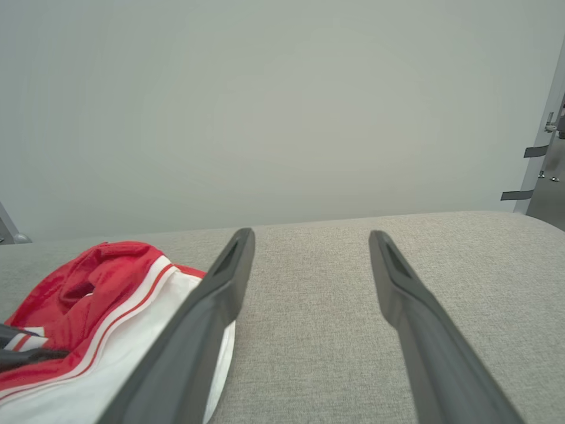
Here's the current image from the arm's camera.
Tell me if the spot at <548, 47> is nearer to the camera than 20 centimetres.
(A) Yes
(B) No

B

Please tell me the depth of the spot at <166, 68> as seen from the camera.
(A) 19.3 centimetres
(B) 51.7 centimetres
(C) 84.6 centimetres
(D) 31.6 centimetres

B

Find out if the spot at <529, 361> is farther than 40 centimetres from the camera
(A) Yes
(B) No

B

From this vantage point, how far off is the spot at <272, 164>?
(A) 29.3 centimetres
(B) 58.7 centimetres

B

